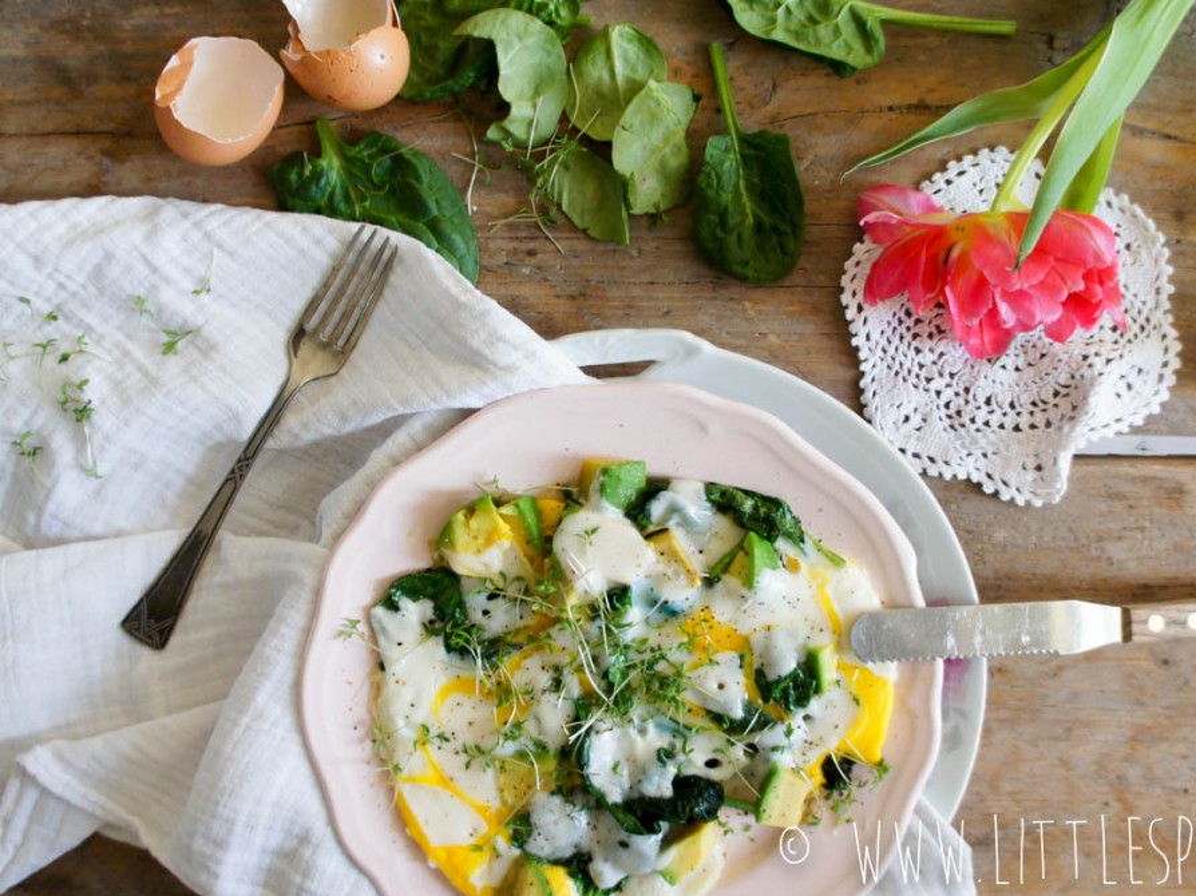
**How far apart are the white lace doily at x=1036, y=371 and the serrated knife at x=1081, y=623 in real space, point to point? Answer in centimetres. Number only.**
11.7

**How far apart are the silver fork at x=307, y=363 and the microgreen sprig at x=80, y=416 in real space, point to point? Answer in centimetres. Number only.**
9.8

**Planning a pinch grasp: is the white lace doily at x=1036, y=371 narrower than the 28 cm finger gap? Write 1 for yes and 0 for no.**
1

**What is the depth value of the silver fork at x=307, y=363? Answer in centimetres. Number only.**
62.3

